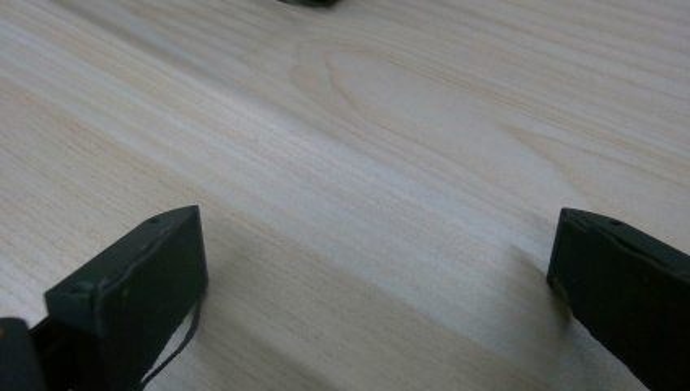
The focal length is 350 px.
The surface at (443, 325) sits 9.3 centimetres from the camera.
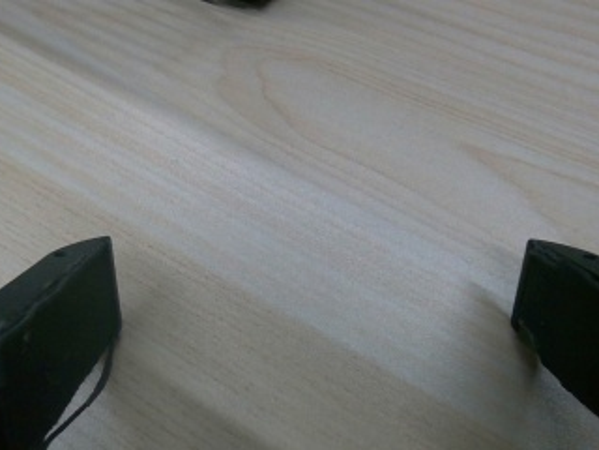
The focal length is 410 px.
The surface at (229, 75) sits 13.3 centimetres from the camera.
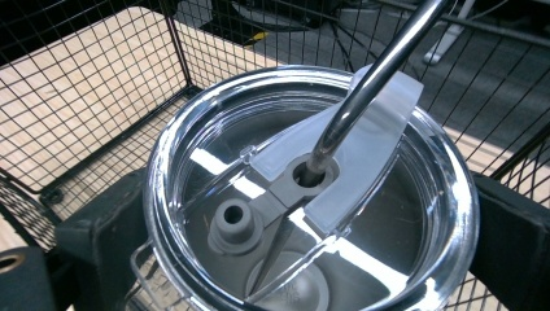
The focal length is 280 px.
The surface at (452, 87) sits 129.5 centimetres from the camera.
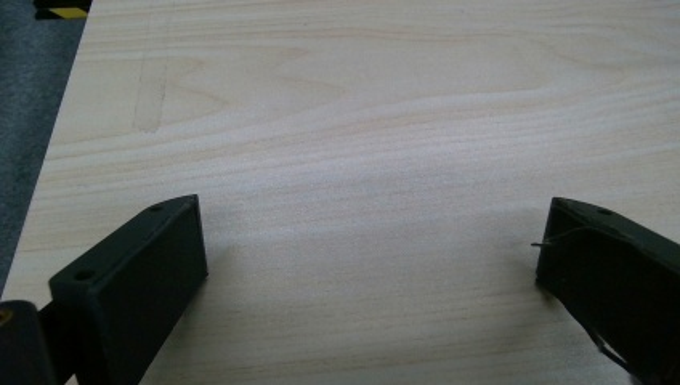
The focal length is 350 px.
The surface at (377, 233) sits 10.1 centimetres from the camera.
